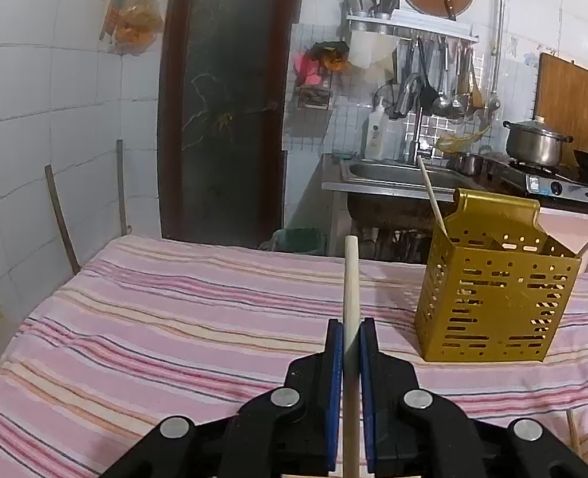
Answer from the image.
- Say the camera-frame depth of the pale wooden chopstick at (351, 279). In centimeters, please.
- 13.9 centimeters
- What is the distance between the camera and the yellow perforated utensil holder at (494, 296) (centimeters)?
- 29.4 centimeters
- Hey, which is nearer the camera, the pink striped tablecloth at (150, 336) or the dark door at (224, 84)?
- the pink striped tablecloth
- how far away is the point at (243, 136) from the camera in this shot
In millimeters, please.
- 1608 millimeters
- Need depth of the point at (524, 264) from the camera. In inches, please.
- 11.0 inches
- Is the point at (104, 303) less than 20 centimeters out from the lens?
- no
